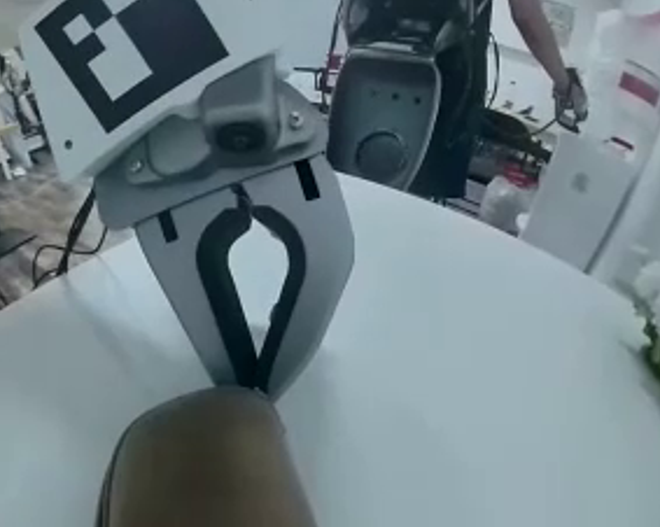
Estimate the distance from the camera to point [145, 253]. In centimetres, please. Answer: 14.3
Estimate the distance from the camera to point [537, 350]. In centimetres, please. Answer: 26.6
Estimate the distance from the camera to point [131, 497]. In centimetres, please. Answer: 7.2
Estimate the distance from the camera to point [474, 511]. In centimetres, please. Answer: 14.2
Estimate the distance from the camera to point [448, 479]. In centimetres, please. Answer: 15.6
